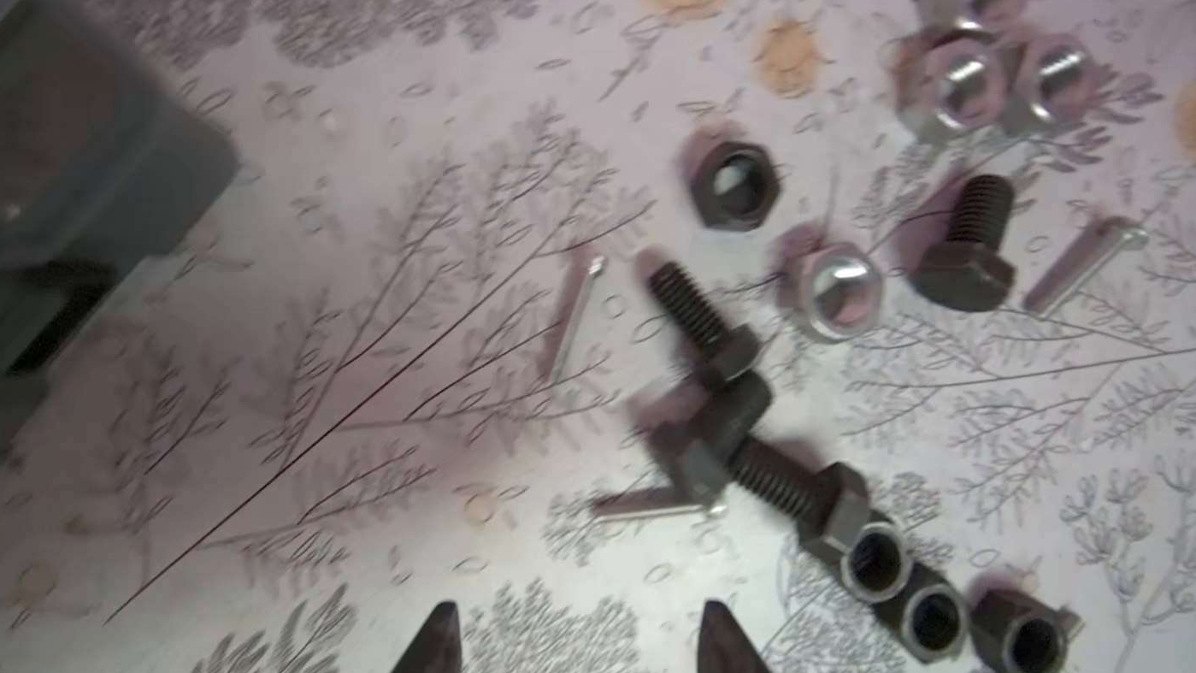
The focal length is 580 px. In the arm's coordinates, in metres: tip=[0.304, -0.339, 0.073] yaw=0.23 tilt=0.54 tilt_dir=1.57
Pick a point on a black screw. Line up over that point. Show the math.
Black screw: pixel (963, 276)
Spot straight below the gripper: (561, 510)
Offset right in the image ≈ 0.107 m
Offset up in the image ≈ 0.057 m
Image right, in the arm's axes = (cos(yaw), sin(yaw)) = (cos(0.23), sin(0.23)) = (0.974, 0.228)
Image up, in the arm's axes = (-sin(yaw), cos(yaw)) = (-0.228, 0.974)
Move = offset right × image right + offset up × image up = 0.107 × (0.974, 0.228) + 0.057 × (-0.228, 0.974) = (0.091, 0.080) m
Goal = tip + move = (0.304, -0.339) + (0.091, 0.080) = (0.395, -0.259) m
Length of the move = √(0.091² + 0.080²) = 0.121 m
Lined up already (within 0.02 m)? 0.121 ≥ 0.02, so no
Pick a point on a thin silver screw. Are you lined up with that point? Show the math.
Thin silver screw: pixel (1116, 233)
Spot straight below the gripper: (561, 510)
Offset right in the image ≈ 0.168 m
Offset up in the image ≈ 0.071 m
Image right, in the arm's axes = (cos(yaw), sin(yaw)) = (cos(0.23), sin(0.23)) = (0.974, 0.228)
Image up, in the arm's axes = (-sin(yaw), cos(yaw)) = (-0.228, 0.974)
Move = offset right × image right + offset up × image up = 0.168 × (0.974, 0.228) + 0.071 × (-0.228, 0.974) = (0.147, 0.107) m
Goal = tip + move = (0.304, -0.339) + (0.147, 0.107) = (0.451, -0.232) m
Length of the move = √(0.147² + 0.107²) = 0.182 m
Lined up (within 0.02 m)? 0.182 ≥ 0.02, so no
